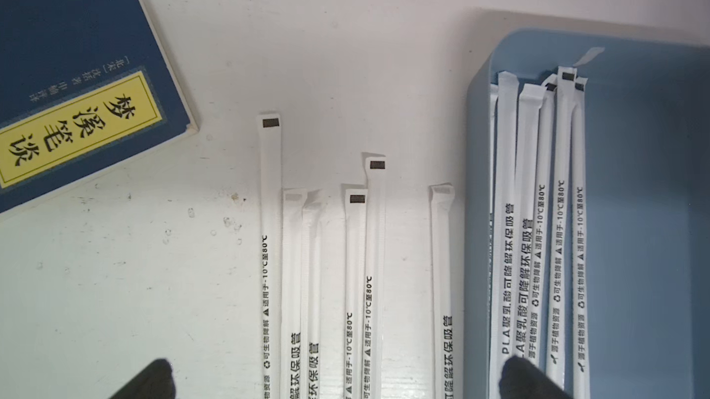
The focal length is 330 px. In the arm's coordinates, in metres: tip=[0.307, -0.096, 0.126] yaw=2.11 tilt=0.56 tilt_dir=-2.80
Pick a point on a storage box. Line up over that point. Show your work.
Storage box: at (680, 252)
Spot straight below the gripper: (324, 289)
Error right in the picture: about 0.253 m
Error up in the picture: about 0.018 m
Picture right, in the arm's axes = (cos(yaw), sin(yaw)) = (cos(2.11), sin(2.11)) = (-0.513, 0.858)
Picture up, in the arm's axes = (-sin(yaw), cos(yaw)) = (-0.858, -0.513)
Move = error right * picture right + error up * picture up = 0.253 * (-0.513, 0.858) + 0.018 * (-0.858, -0.513) = (-0.145, 0.208) m
Goal = tip + move = (0.307, -0.096) + (-0.145, 0.208) = (0.162, 0.112) m
Distance to move = sqrt((-0.145)^2 + 0.208^2) = 0.254 m
Already lined up (within 0.02 m)? 0.254 >= 0.02, so no
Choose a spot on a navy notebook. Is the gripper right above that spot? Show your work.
Navy notebook: at (27, 85)
Spot straight below the gripper: (324, 289)
Error right in the picture: about -0.169 m
Error up in the picture: about 0.113 m
Picture right, in the arm's axes = (cos(yaw), sin(yaw)) = (cos(2.11), sin(2.11)) = (-0.513, 0.858)
Picture up, in the arm's axes = (-sin(yaw), cos(yaw)) = (-0.858, -0.513)
Move = error right * picture right + error up * picture up = -0.169 * (-0.513, 0.858) + 0.113 * (-0.858, -0.513) = (-0.010, -0.203) m
Goal = tip + move = (0.307, -0.096) + (-0.010, -0.203) = (0.297, -0.299) m
Distance to move = sqrt((-0.010)^2 + (-0.203)^2) = 0.203 m
Lined up (within 0.02 m)? 0.203 >= 0.02, so no
